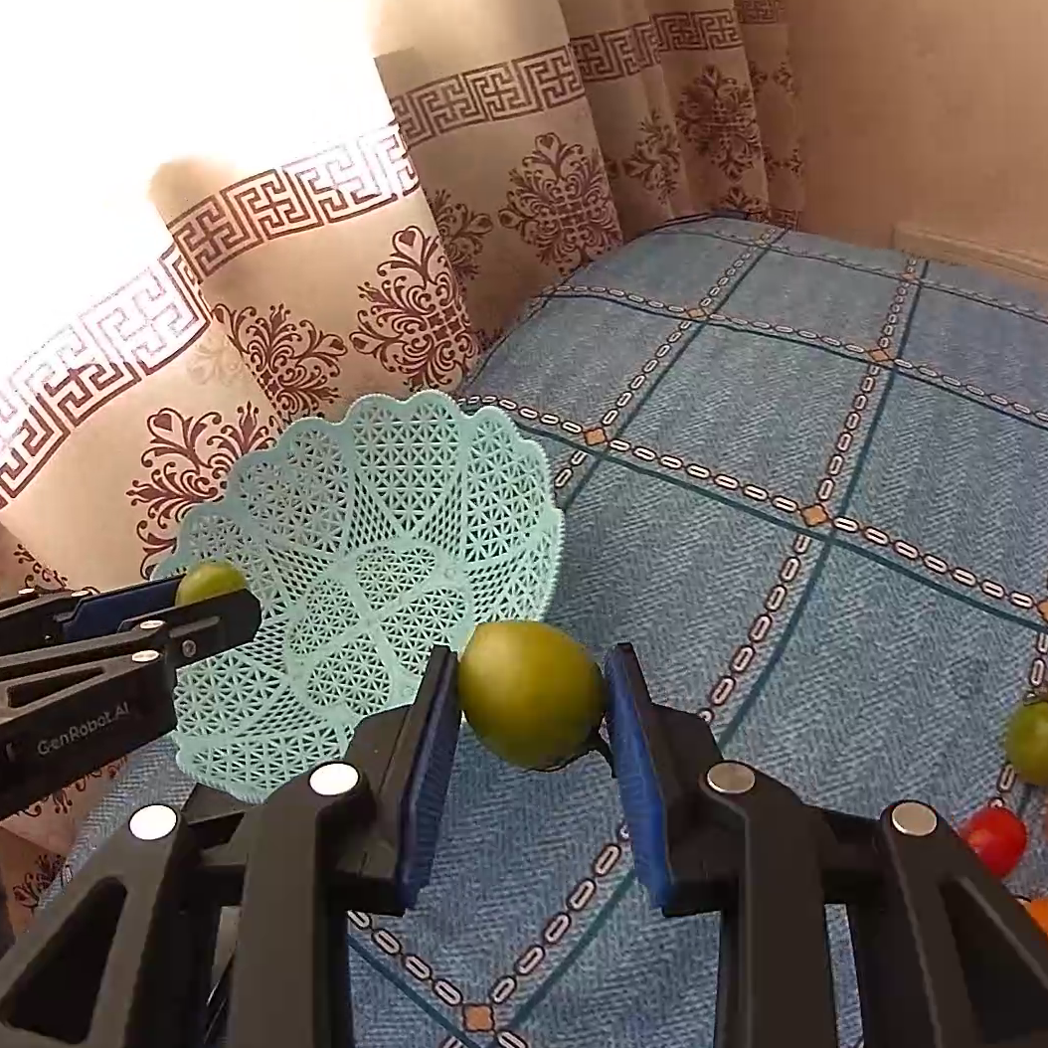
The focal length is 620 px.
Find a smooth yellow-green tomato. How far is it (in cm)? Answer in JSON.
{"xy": [529, 687], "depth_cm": 10.9}
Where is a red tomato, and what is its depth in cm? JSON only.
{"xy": [993, 831], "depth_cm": 14.2}
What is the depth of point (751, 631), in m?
0.242
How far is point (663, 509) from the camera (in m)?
0.294
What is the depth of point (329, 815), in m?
0.067
